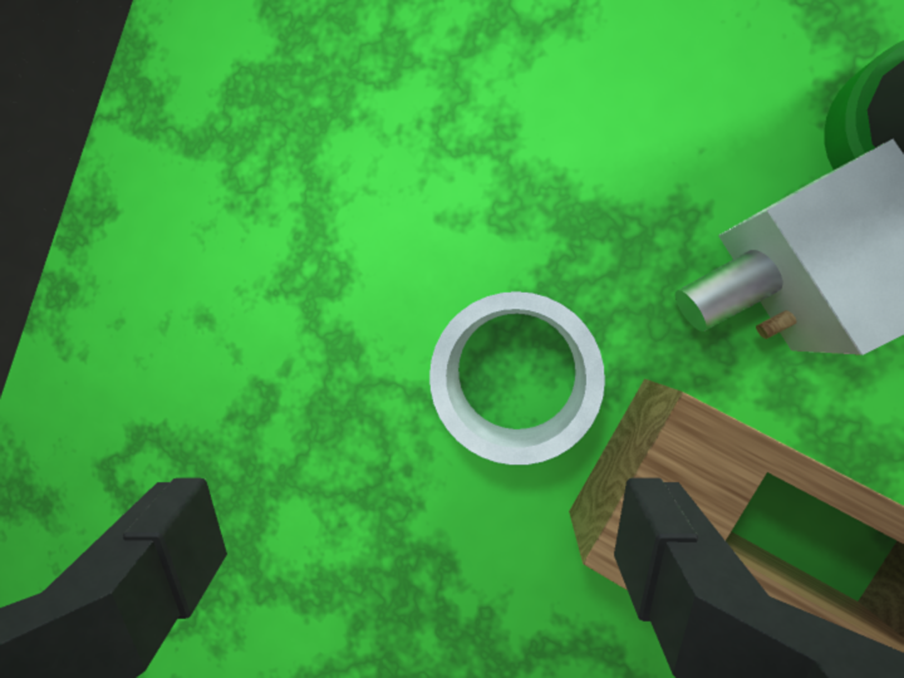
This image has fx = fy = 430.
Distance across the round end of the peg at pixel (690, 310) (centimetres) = 2.7
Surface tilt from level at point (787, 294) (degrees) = 90
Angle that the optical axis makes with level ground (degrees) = 81
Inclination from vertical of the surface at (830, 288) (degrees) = 90
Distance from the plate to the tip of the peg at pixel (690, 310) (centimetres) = 4.3
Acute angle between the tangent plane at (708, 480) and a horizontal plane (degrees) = 0
